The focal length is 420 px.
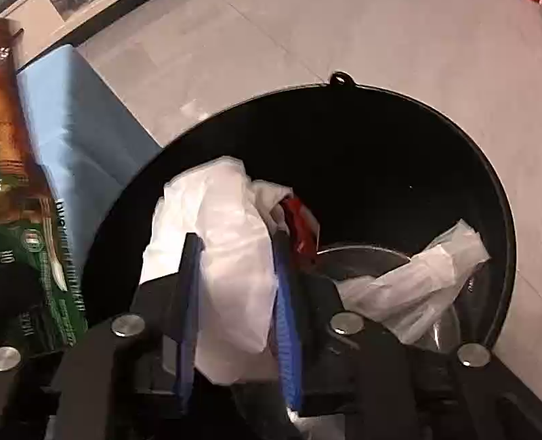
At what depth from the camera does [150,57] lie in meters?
1.32

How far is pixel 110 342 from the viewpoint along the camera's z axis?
75 mm

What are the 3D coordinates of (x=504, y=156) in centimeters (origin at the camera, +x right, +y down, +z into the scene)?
(40.2, -9.1, 63.2)

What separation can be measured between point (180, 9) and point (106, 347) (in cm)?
167.0

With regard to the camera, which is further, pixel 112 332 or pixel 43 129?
pixel 43 129

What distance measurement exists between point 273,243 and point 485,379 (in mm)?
67

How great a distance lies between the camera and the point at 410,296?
4.72 inches

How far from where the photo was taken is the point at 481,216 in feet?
0.58

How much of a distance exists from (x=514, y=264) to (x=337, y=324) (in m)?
0.09

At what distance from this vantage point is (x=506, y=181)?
60.8 centimetres

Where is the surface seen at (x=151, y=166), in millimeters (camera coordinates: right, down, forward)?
(-76, -33, 256)

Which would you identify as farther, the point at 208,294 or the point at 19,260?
the point at 19,260

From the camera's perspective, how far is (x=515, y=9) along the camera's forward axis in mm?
800

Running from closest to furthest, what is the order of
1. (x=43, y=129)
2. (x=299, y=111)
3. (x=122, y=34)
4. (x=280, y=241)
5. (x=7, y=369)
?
(x=7, y=369) < (x=280, y=241) < (x=299, y=111) < (x=43, y=129) < (x=122, y=34)

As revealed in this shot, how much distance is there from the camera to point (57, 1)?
150.1 cm

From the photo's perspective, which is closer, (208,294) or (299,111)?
(208,294)

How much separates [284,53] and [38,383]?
1.08 meters

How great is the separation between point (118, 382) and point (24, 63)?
2.01 metres

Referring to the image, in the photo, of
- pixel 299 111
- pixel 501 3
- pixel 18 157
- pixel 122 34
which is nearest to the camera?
pixel 18 157

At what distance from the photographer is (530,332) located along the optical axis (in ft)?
1.57

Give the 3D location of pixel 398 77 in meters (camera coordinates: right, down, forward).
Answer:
(0.279, -0.296, 0.831)

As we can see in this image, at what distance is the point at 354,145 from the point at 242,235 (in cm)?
15.9

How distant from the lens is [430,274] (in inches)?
4.75
